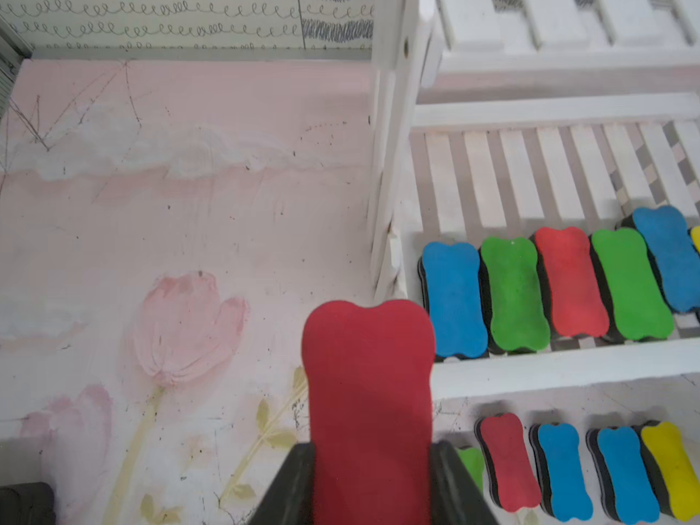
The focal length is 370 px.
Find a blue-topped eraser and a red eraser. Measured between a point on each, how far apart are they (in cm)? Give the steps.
Blue-topped eraser: pixel (448, 263), depth ≈ 24.0 cm
Red eraser: pixel (368, 349), depth ≈ 9.6 cm
Offset across the image ≈ 5.5 cm
Depth offset = 24.0 − 9.6 = 14.4 cm
Total distance = √(offset across the image² + depth offset²) = √(5.5² + 14.4²) = 15.4 cm
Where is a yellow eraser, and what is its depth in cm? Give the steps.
Pixel: (683, 499)
Edges: (650, 479), (690, 464)
Size in pixels = √((690 − 650)² + (479 − 464)²) = 43 px
Actual size ≈ 3.8 cm
Depth = focal length × actual size / size in pixels = 370 × 3.8 / 43 = 32.7 cm
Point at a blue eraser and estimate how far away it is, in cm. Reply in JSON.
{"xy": [557, 437], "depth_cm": 33.0}
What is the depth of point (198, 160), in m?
0.43
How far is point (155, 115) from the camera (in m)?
0.45
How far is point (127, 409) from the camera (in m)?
0.34
